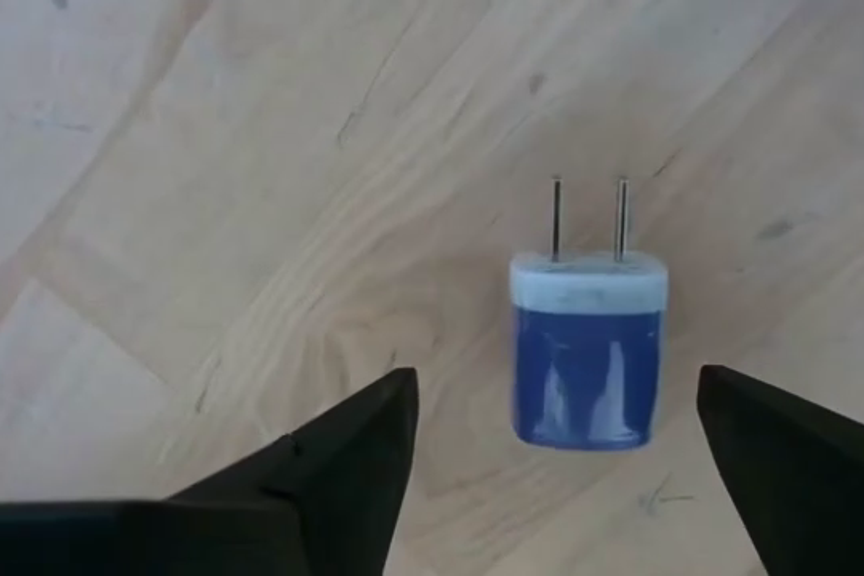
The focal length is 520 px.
To get the tool pointing straight at the blue plug block at (584, 367), which way do I go and by how much? Answer in a sentence.
Answer: The horizontal and vertical correction to target the blue plug block at (584, 367) is 0.4 cm to the right and 0.8 cm up.
